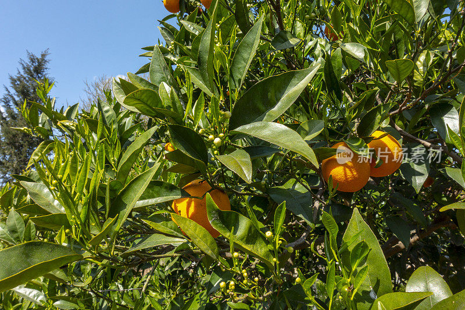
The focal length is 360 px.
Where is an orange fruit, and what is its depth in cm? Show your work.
Pixel: (200, 204)
Opposite edges: (175, 199), (230, 209)
Span in the image = sqrt((230 - 175)**2 + (209 - 199)**2) = 56 px
True span ~ 7.2 cm
Distance = focal length * true span / span in the image = 360 * 7.2 / 56 = 46.3 cm
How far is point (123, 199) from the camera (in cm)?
40.2
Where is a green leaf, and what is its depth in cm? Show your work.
Pixel: (271, 97)
Opposite edges: (229, 123), (319, 66)
Span in the image = sqrt((319 - 229)**2 + (123 - 66)**2) = 107 px
True span ~ 12.1 cm
Distance = focal length * true span / span in the image = 360 * 12.1 / 107 = 40.7 cm
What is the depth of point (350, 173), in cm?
47.8
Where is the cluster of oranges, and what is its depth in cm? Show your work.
Pixel: (361, 167)
Opposite edges: (324, 178), (401, 148)
Span in the image = sqrt((401 - 324)**2 + (178 - 148)**2) = 83 px
True span ~ 11.4 cm
Distance = focal length * true span / span in the image = 360 * 11.4 / 83 = 49.4 cm
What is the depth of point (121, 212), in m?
0.396
